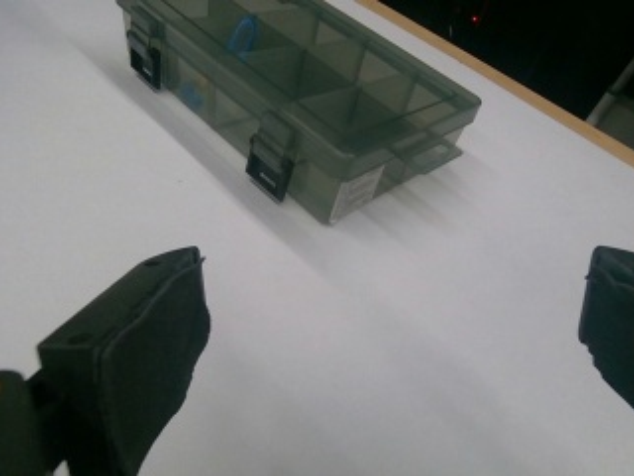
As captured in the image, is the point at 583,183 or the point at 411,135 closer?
the point at 411,135

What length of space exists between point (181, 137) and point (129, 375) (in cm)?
20.5

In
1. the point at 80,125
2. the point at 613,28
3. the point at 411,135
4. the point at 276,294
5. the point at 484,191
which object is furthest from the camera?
the point at 613,28

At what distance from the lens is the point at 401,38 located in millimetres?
441

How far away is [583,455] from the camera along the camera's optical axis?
164 mm

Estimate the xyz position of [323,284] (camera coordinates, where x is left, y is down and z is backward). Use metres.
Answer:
(-0.003, 0.021, -0.198)

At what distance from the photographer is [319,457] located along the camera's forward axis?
146 millimetres

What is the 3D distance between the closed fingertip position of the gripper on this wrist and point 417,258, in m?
0.116

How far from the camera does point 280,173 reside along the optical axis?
212mm

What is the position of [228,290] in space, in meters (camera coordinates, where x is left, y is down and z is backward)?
(0.037, 0.022, -0.185)

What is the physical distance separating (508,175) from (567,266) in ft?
0.280

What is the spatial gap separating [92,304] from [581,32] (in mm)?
1833

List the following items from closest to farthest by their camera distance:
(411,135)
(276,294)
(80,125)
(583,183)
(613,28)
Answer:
(276,294), (411,135), (80,125), (583,183), (613,28)

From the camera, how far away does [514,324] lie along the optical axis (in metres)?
0.204

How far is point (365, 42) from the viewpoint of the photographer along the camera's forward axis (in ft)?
0.998

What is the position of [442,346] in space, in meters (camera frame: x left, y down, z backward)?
(-0.056, 0.048, -0.187)

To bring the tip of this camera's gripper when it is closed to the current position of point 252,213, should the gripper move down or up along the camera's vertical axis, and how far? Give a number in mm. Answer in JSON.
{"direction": "up", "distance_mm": 21}

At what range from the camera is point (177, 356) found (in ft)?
0.267

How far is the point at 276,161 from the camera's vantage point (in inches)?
8.29

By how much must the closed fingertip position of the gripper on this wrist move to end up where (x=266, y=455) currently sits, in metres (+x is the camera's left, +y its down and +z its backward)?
(0.035, 0.063, -0.032)

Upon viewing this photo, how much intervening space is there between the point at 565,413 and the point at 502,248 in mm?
96

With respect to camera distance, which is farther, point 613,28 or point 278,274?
point 613,28

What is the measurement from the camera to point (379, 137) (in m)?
0.207

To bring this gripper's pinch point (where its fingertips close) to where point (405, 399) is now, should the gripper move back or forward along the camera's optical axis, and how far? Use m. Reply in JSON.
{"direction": "forward", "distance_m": 0.055}

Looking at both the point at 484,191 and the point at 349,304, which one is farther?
the point at 484,191

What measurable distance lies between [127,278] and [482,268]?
0.628 feet

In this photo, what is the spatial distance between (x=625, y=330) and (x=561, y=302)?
16.6cm
